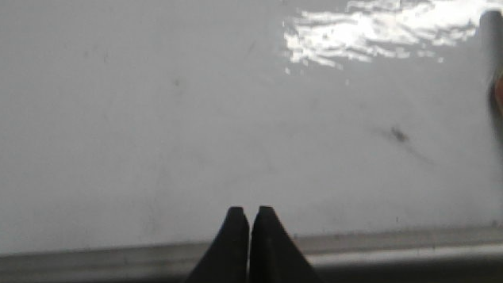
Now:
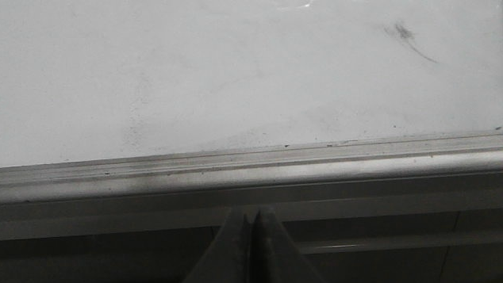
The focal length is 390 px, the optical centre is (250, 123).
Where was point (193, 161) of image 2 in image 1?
hidden
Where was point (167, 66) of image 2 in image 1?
[186, 158]
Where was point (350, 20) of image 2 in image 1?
[351, 120]
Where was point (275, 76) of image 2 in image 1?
[285, 169]
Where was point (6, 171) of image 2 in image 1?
[30, 256]
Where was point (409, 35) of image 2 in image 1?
[405, 137]
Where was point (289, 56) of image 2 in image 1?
[297, 151]
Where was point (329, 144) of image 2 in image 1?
[336, 235]
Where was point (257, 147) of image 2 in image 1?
hidden
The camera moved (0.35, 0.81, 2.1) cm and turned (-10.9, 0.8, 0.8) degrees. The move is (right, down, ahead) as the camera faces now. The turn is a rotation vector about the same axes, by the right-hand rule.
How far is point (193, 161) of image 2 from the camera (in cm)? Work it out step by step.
In image 1: hidden, so can't triangulate
Depth by eye ≈ 20.8 cm
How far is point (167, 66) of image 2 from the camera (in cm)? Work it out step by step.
In image 1: (186, 158)
Lens distortion: small
With the camera's turn undone = (186, 158) rotated by (10.9, -0.8, -0.8) degrees = (180, 85)
Disparity in y = 85 − 66 = 19 px
Pixels from centre = 85 − 123 = -38 px
Depth = (focal length × move down − pixels from centre × move ahead) / disparity = (390 × 0.81 − (-38) × 2.1) / 19 = (315.9 − (-79.8)) / 19 = 395.7 / 19 = 20.8 cm
